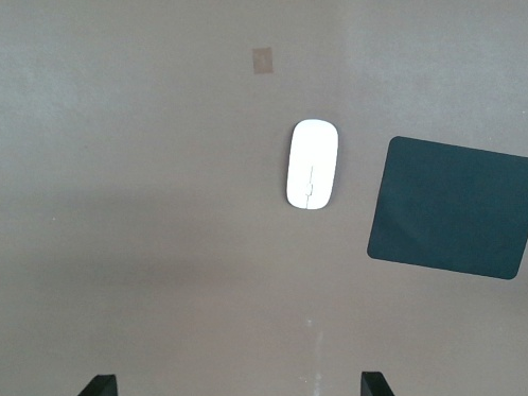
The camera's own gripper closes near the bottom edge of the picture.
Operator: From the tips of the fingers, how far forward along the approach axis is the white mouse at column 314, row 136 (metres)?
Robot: 0.363m
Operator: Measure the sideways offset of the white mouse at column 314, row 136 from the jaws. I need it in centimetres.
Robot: right by 6.8cm
